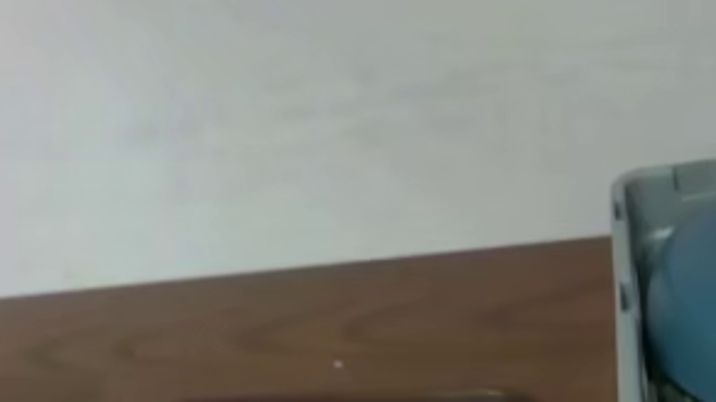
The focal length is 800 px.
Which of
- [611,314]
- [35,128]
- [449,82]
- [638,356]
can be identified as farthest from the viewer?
[35,128]

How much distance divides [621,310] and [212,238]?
0.451 metres

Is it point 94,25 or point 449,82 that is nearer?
point 449,82

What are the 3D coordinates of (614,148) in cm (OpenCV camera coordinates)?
(19.7, -4.1, 59.3)

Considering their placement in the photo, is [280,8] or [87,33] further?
[87,33]

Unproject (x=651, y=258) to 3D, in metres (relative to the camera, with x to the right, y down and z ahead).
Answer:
(0.190, 0.037, 0.493)

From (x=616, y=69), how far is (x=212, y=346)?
0.372m

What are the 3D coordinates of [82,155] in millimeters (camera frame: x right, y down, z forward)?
(-234, -39, 732)

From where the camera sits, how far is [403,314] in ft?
1.960

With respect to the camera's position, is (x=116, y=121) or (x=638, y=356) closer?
(x=638, y=356)

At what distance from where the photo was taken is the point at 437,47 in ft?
1.966

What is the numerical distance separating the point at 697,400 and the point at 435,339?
0.715ft

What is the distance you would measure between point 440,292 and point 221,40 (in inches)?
10.23

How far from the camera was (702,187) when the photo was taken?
47.9cm

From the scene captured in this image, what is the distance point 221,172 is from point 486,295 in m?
0.255

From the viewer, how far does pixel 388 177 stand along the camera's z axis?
0.657 meters

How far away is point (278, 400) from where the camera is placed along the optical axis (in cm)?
52.4

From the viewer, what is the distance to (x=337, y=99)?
0.640 m

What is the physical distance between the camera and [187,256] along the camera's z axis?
751 millimetres

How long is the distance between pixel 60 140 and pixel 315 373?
32.9 centimetres

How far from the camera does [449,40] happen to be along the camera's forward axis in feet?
1.947

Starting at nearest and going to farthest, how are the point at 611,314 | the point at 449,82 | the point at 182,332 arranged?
the point at 611,314 < the point at 449,82 < the point at 182,332

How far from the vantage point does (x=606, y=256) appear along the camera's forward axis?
1.945 ft
